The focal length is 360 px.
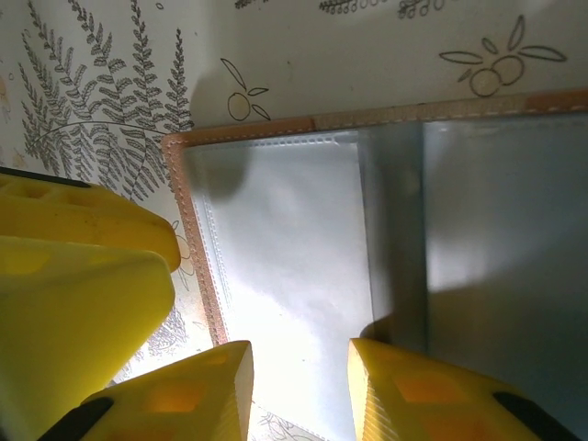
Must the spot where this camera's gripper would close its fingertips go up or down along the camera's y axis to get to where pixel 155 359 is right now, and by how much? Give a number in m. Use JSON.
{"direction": "down", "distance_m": 0.042}

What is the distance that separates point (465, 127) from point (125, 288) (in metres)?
0.075

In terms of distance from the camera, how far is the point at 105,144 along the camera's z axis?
6.01 inches

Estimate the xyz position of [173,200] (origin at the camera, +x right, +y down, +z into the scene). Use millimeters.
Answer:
(-47, -7, 136)

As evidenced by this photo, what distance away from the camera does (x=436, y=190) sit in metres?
0.072

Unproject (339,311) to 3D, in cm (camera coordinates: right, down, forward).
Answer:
(1.1, 2.4, 9.5)

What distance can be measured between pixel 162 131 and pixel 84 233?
4.6 cm

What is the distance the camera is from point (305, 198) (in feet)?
0.292

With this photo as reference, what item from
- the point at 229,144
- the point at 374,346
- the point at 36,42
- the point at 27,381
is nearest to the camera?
the point at 27,381

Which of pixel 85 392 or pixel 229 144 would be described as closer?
pixel 85 392

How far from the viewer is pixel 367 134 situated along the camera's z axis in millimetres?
75

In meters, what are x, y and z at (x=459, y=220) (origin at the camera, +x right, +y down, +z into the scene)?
(0.032, 0.000, 0.071)

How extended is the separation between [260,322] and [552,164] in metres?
0.092

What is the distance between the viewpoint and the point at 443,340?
0.268ft

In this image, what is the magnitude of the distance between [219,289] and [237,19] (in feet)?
0.291

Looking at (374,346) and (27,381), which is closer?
(27,381)

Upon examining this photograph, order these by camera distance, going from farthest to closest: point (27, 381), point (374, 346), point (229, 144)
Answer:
point (229, 144) → point (374, 346) → point (27, 381)

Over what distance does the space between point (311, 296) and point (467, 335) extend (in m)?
0.040

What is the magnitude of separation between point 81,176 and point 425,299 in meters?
0.170

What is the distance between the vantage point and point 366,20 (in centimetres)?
7.4

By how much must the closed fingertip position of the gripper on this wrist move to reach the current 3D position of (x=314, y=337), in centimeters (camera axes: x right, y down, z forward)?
(0.4, -0.1, 1.1)

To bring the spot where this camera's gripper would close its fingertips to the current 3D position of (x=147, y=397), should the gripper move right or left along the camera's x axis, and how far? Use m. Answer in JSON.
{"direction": "left", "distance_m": 0.029}

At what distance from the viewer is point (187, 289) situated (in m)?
0.152

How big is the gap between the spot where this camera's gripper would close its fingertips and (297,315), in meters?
0.015

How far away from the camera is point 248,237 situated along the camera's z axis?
109 mm

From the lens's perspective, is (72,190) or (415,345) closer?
(415,345)

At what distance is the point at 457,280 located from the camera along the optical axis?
0.245 feet
